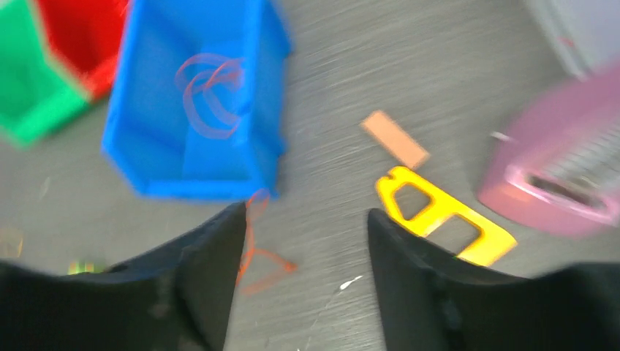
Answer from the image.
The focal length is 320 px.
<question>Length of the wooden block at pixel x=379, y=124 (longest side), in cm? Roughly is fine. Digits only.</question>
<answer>8</answer>
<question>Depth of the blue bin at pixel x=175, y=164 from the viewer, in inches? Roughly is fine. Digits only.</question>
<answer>15</answer>
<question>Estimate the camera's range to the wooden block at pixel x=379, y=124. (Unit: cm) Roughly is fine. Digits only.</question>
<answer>35</answer>
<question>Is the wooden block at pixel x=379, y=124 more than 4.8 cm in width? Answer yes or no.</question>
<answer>no</answer>
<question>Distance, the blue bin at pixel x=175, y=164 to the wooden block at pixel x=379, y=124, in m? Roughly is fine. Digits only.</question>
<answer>0.24</answer>
